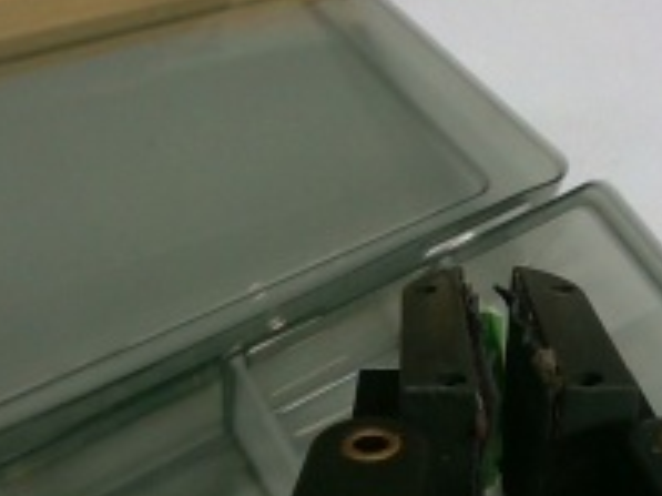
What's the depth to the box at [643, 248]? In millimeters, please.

166 mm.

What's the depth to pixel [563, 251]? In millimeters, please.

179 mm.

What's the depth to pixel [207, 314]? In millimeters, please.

174 mm.

